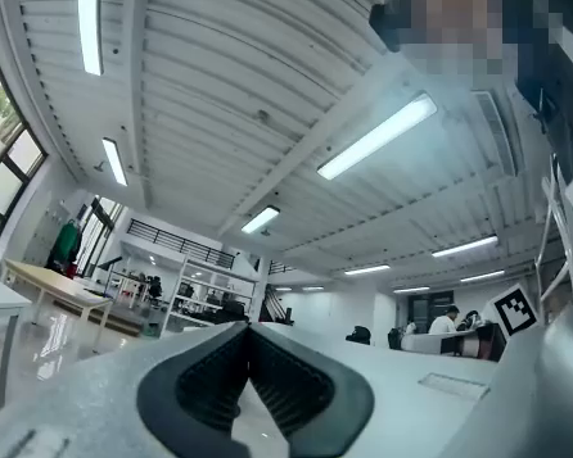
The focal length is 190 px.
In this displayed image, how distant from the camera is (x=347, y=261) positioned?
17.917ft

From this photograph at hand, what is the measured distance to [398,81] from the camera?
132.0 centimetres

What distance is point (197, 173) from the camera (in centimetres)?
282.9

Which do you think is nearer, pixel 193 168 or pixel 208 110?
pixel 208 110

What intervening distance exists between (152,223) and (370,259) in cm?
631.9

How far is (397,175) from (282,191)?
164.5 centimetres

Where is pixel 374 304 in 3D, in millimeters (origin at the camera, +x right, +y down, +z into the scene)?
(2677, 2228, 5574)

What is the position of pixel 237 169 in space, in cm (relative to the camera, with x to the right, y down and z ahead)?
(-69.5, -86.4, 267.1)

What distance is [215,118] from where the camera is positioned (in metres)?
1.870

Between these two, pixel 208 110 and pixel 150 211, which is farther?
pixel 150 211

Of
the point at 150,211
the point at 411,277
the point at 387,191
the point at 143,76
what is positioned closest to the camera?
the point at 143,76

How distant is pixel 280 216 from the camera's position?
3.761 metres

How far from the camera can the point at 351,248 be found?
4.618 m

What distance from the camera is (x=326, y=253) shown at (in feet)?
16.885

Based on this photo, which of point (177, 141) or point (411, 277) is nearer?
point (177, 141)

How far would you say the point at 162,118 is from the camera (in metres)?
1.840

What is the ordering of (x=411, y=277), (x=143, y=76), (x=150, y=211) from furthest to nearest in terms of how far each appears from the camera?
(x=411, y=277), (x=150, y=211), (x=143, y=76)

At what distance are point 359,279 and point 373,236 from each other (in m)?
2.690

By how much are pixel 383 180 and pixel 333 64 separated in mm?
1615

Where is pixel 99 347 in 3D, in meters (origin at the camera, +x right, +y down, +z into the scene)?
(-2.352, 1.620, 1.574)

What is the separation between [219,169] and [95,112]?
2047 mm

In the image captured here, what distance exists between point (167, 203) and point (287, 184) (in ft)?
9.628

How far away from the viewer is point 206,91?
5.131ft
